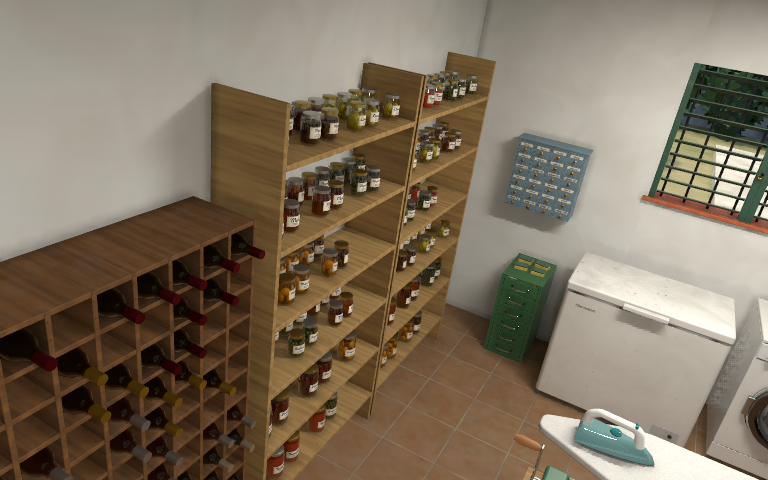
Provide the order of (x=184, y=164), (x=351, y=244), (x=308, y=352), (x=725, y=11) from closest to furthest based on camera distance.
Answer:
(x=184, y=164) → (x=308, y=352) → (x=351, y=244) → (x=725, y=11)

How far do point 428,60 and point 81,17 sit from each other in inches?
84.41

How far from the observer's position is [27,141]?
4.541ft

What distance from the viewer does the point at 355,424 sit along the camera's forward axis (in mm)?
3300

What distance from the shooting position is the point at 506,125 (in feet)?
13.02

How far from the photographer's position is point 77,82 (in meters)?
1.45

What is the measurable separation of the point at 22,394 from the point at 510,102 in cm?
332.5

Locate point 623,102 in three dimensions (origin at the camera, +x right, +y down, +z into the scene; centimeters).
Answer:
(147.5, -84.7, 357.5)

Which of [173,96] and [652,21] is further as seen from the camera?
[652,21]

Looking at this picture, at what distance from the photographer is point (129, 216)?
1.73 m

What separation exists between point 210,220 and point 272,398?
0.82m

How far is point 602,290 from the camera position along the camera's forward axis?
334.7 cm

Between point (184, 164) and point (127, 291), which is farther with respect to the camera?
point (184, 164)

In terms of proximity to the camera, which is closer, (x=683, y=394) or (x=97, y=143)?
(x=97, y=143)

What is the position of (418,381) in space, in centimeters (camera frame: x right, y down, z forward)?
(22.1, 90.7, 372.2)

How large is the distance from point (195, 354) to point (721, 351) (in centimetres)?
277.9

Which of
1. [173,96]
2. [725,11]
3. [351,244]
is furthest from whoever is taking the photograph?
[725,11]

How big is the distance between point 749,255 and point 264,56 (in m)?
3.11

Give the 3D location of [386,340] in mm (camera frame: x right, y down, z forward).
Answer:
(14, 555, 3204)

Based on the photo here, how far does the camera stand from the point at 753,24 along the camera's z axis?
3.15 metres

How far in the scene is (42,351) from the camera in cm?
124.6

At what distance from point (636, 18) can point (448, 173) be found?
1412mm

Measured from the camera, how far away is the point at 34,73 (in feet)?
4.42
